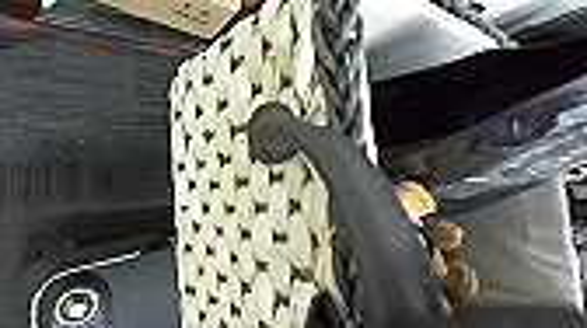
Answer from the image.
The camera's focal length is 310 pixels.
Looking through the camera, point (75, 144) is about 687 millimeters away.
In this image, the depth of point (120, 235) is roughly 731 millimeters.
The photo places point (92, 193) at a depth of 704 millimeters.
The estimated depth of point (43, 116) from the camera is 655 millimeters.
